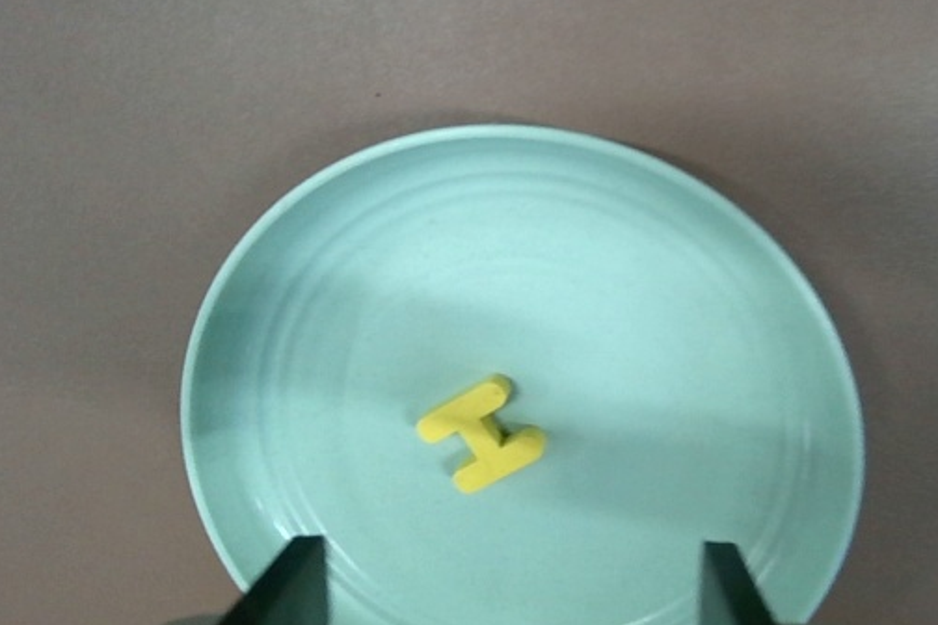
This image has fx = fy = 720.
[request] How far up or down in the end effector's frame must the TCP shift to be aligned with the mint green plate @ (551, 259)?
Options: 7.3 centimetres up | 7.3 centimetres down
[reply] 7.3 centimetres up
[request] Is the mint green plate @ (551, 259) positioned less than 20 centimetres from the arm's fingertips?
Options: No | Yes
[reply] Yes
